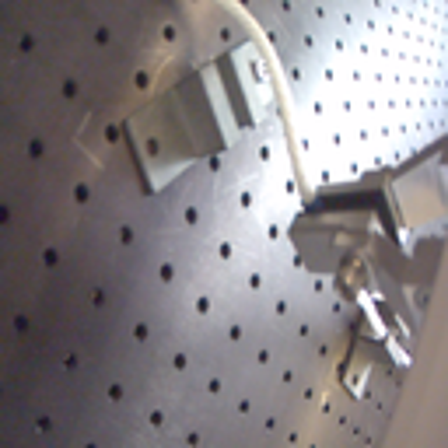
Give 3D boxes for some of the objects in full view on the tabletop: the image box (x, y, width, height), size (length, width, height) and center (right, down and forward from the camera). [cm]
- gray metal bracket: [126, 42, 147, 150]; [8.6, 2.9, 2.8]; [-0.3, -4.3, 17.1] cm

